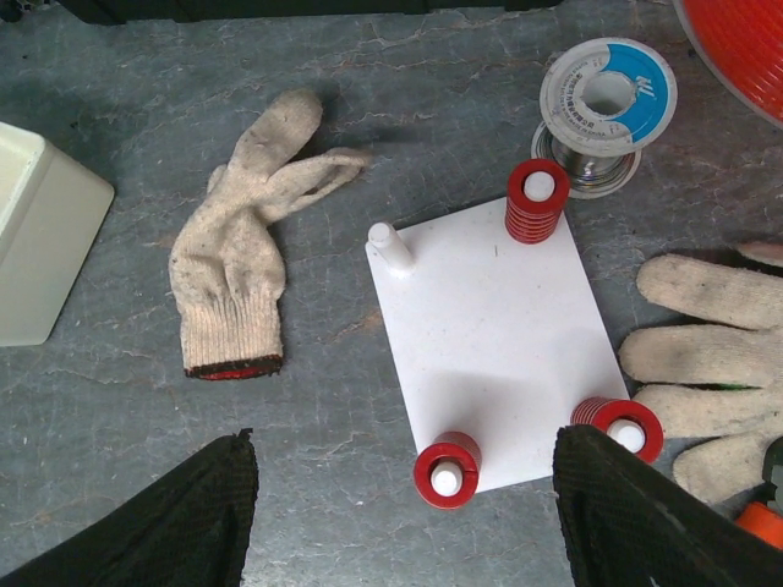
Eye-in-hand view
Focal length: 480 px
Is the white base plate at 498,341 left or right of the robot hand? Going by the photo, right.
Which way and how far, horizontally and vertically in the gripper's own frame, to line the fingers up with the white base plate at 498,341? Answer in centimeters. It's 5.9 centimeters to the right and 7.6 centimeters down.
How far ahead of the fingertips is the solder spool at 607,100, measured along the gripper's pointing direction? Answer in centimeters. Looks like 18.9 centimeters.
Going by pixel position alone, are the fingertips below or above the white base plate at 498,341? The fingertips appear below the white base plate at 498,341 in the image.
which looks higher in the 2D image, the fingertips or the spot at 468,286 The spot at 468,286 is higher in the 2D image.
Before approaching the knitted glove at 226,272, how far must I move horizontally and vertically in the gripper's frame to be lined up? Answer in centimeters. Aligning the claw with the knitted glove at 226,272 in the gripper's own frame takes 10.8 centimeters to the left and 5.3 centimeters down.
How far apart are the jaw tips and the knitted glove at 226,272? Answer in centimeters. About 23.7 centimeters straight-line.
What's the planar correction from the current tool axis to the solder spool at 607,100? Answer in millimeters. Aligning the claw with the solder spool at 607,100 in the gripper frame takes 107 millimeters to the right and 51 millimeters up.
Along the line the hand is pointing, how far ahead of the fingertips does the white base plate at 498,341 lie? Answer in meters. Roughly 0.161 meters.
